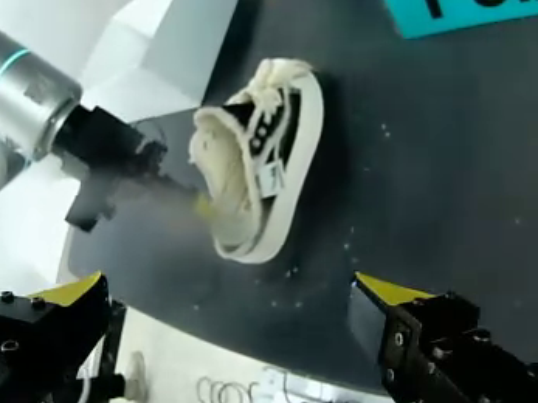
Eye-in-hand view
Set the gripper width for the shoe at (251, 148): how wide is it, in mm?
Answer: 138mm
